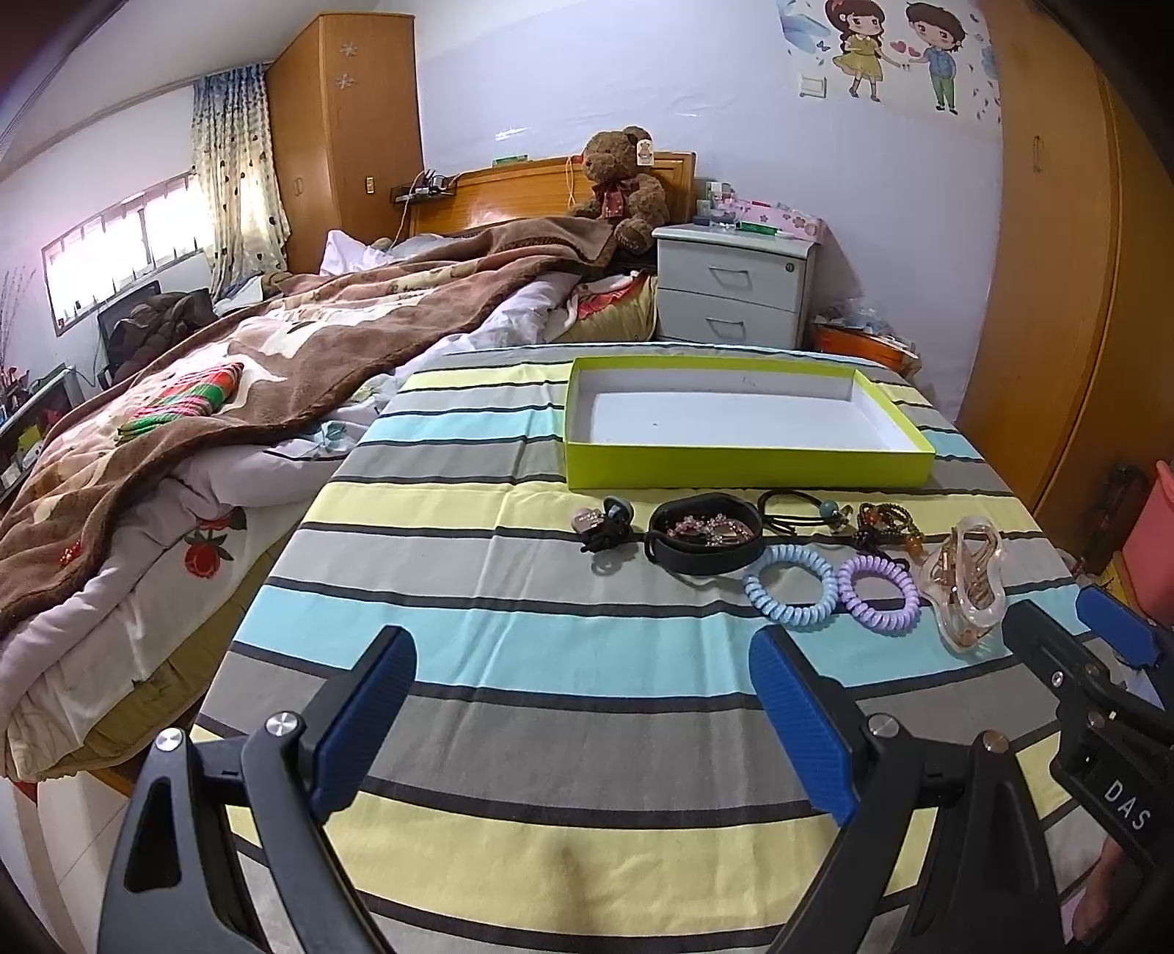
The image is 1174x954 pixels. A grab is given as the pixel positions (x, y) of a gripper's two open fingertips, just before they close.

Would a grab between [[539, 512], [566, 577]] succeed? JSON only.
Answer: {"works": false, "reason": "misses"}

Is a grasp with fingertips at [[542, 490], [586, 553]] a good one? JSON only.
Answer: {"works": false, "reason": "slips"}

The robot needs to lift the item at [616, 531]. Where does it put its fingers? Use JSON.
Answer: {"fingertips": [[591, 503], [621, 560]]}

